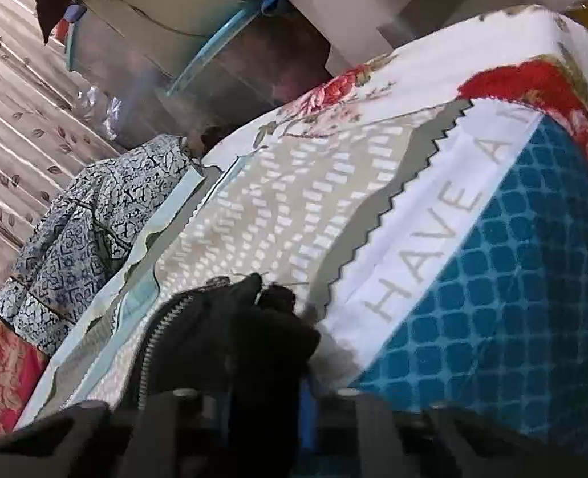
The depth of pixel column 67, row 348 is sixty-two centimetres.
From where the picture was taken, pixel column 56, row 294 is about seventy-four centimetres away.
The direct distance between pixel column 169, row 450 and pixel column 147, row 38 works out to eighty-three centimetres.
The camera is separated from pixel column 245, row 27 by fifty-nine centimetres.
The camera depth at pixel column 374, row 19 is forty-six centimetres.
